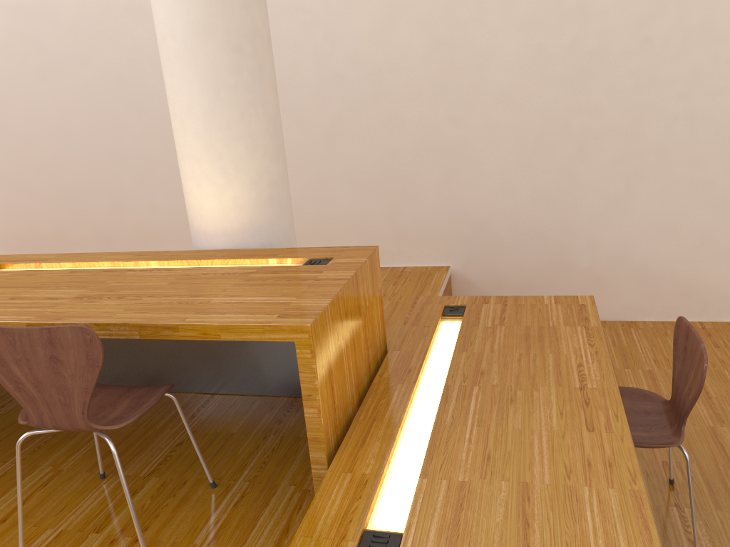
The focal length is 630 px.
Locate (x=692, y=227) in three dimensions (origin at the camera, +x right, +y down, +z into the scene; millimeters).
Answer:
(1896, -266, 3658)

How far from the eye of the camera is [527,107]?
3679 millimetres

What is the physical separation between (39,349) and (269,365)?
1.08 meters

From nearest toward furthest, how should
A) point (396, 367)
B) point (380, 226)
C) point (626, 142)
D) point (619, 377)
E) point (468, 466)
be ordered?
1. point (468, 466)
2. point (396, 367)
3. point (619, 377)
4. point (626, 142)
5. point (380, 226)

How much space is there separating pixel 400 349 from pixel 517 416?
614 millimetres

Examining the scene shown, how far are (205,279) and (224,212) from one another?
446 mm

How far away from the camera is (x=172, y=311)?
1767 millimetres

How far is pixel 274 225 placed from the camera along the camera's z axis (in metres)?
2.50

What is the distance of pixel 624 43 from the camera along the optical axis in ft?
11.3

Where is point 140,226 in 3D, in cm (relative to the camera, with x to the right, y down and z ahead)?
(-162, -34, 456)

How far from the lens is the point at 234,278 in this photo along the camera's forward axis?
2035 millimetres

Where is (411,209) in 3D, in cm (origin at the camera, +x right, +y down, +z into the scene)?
(30, -41, 403)

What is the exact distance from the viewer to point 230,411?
2.46m

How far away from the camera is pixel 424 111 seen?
3829 mm

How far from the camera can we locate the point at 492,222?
3931 millimetres

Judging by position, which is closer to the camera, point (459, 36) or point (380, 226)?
point (459, 36)

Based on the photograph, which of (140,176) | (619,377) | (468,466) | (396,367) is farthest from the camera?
(140,176)

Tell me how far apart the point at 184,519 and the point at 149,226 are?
307 centimetres

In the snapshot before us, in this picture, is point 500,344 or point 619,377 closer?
point 500,344

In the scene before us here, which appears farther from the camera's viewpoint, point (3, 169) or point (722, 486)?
point (3, 169)

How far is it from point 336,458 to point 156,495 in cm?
68

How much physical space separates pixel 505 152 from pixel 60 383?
2.92 meters

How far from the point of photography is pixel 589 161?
368 cm
